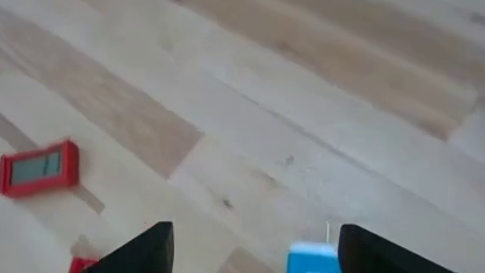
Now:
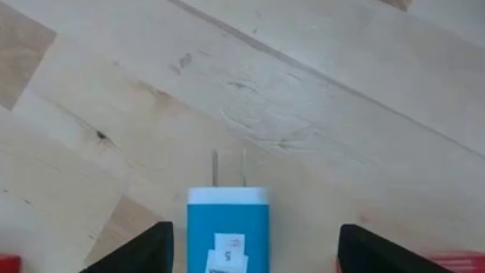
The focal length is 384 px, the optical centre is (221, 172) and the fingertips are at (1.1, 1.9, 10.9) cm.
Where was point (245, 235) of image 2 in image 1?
out of view
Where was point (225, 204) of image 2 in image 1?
[314, 255]
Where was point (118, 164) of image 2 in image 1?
[236, 223]
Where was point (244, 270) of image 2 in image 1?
out of view
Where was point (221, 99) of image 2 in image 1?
[313, 187]
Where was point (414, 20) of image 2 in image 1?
[452, 148]
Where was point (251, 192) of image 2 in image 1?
[333, 249]
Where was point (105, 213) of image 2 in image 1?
[222, 257]
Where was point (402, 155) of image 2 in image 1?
[443, 241]
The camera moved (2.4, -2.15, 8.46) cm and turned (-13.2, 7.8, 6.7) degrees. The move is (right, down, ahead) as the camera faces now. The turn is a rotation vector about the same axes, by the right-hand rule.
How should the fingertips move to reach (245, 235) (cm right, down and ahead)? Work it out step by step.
Match in image 1: out of view, so can't triangulate
Estimated depth ≈ 14.2 cm
Right of the camera = (x − centre x) × depth ÷ focal length = (245 − 221) × 14.2 ÷ 384 = 0.9 cm
Down from the camera = (y − centre y) × depth ÷ focal length = (235 − 172) × 14.2 ÷ 384 = 2.3 cm
Offset = (right, down, depth) − fingertips = (0.9, 2.3, 14.2) − (1.1, 1.9, 10.9) = (-0.2, 0.4, 3.3) cm
Is that point where the fingertips would close? no
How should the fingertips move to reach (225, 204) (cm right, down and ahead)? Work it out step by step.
Match in image 1: (314, 255)
Lens distortion: small
With the camera's turn undone = (314, 255) rotated by (13.2, -7.8, -6.7) degrees = (262, 157)
Parallax in y = 157 − 204 = -47 px
Pixels from centre = 157 − 172 = -15 px
Depth = (focal length × move down − pixels from centre × move ahead) ÷ parallax = (384 × (-2.15) − (-15) × 8.46) ÷ (-47) = (-825.6 − (-126.9)) ÷ (-47) = -698.7 ÷ (-47) = 14.9 cm
Right of the camera = (x − centre x) × depth ÷ focal length = (225 − 221) × 14.9 ÷ 384 = 0.2 cm
Down from the camera = (y − centre y) × depth ÷ focal length = (204 − 172) × 14.9 ÷ 384 = 1.2 cm
Offset = (right, down, depth) − fingertips = (0.2, 1.2, 14.9) − (1.1, 1.9, 10.9) = (-0.9, -0.7, 4.0) cm
Is that point where the fingertips would close? no
